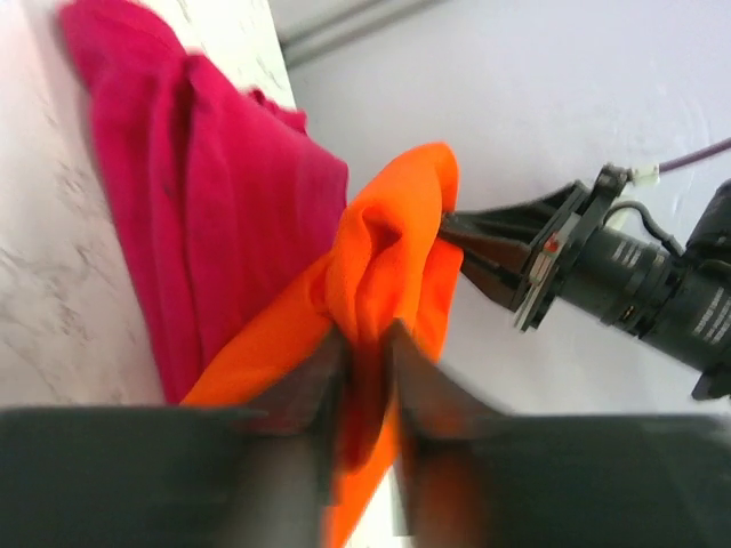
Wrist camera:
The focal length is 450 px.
Which has the larger depth value, the crimson-pink shirt at (217, 194) or the orange shirt at (388, 263)?
(A) the orange shirt
(B) the crimson-pink shirt
Answer:
B
Depth to the spot at pixel (557, 94), please.
(A) 40.7 centimetres
(B) 21.7 centimetres
Answer:
A
Along the viewing direction, how far away is the spot at pixel (129, 177)?
(A) 16.6 centimetres
(B) 8.0 centimetres
Answer:
A
